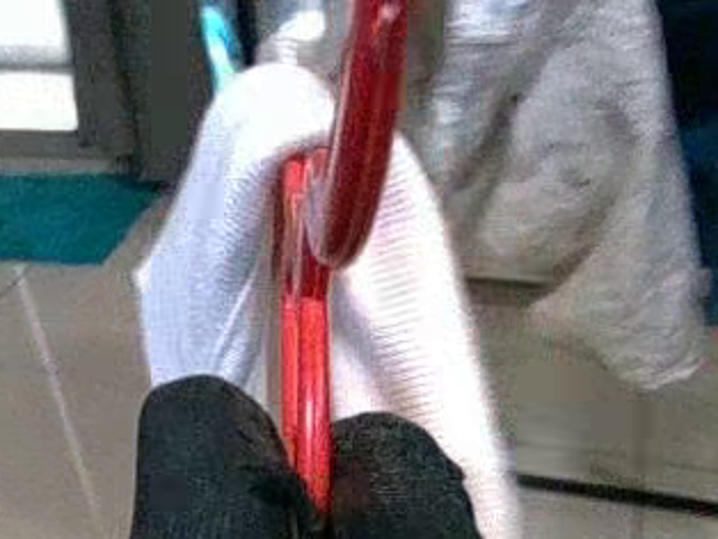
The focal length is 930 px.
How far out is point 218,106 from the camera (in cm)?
12.3

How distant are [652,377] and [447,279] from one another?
2.114 ft

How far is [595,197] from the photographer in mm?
678

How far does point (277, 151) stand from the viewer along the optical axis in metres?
0.11

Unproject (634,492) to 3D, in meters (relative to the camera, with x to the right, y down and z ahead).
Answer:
(0.297, 0.245, 1.045)

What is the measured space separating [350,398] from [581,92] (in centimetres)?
55.2

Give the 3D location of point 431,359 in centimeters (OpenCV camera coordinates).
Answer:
(0.9, 1.2, 11.9)

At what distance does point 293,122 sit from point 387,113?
0.139ft

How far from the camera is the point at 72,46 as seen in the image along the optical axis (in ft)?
5.05

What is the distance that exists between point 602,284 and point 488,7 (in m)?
0.22

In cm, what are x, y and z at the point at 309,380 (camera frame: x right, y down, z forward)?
(-0.5, 1.2, 9.8)

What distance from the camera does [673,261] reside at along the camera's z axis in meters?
0.68

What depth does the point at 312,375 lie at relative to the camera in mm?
99

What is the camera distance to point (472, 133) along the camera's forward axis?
687 millimetres

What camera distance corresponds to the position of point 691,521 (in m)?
1.02

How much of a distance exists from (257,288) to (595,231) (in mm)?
614

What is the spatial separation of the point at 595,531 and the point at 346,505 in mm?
998

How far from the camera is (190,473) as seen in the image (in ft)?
0.25
